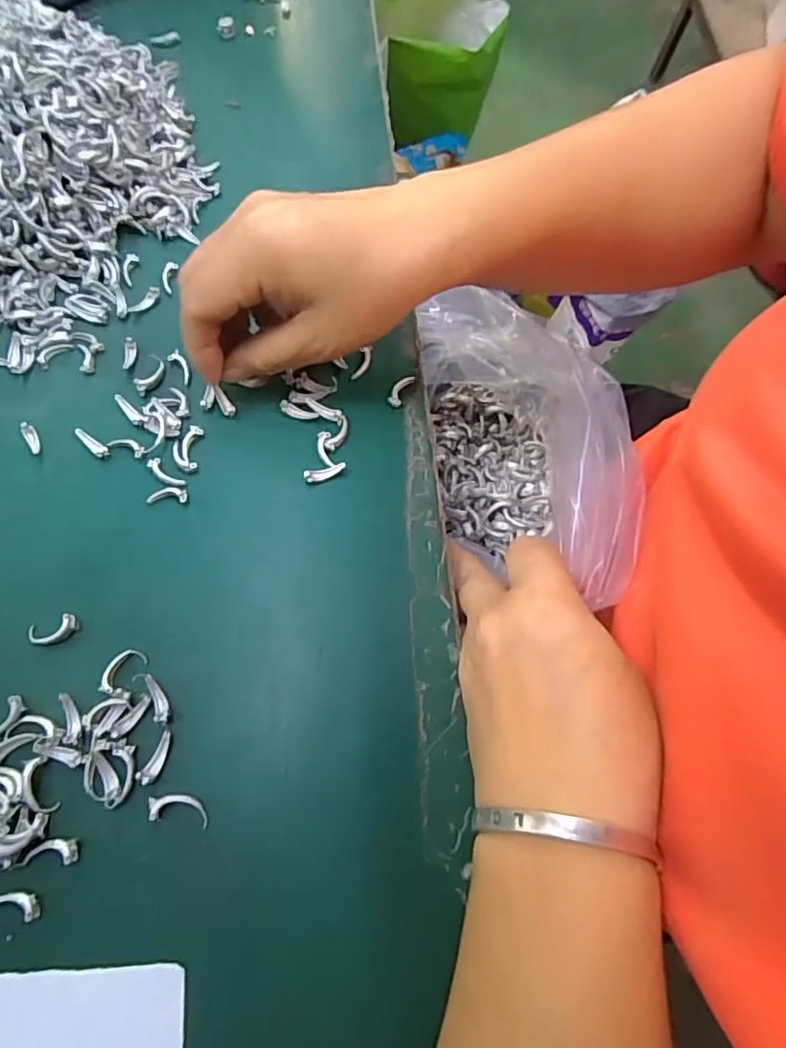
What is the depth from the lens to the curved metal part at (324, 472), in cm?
26.7
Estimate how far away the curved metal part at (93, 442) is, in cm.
27.5
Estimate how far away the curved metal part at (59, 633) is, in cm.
24.0
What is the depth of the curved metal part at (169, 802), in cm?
21.3
